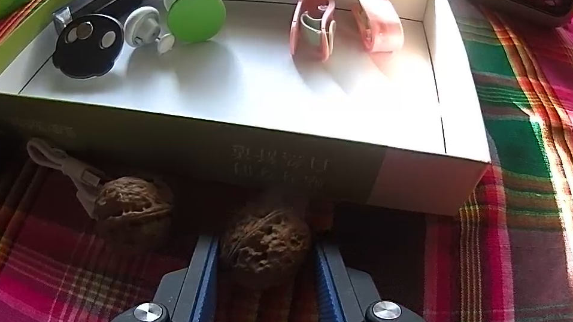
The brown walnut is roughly 0.026 meters across.
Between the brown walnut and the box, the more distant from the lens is the box.
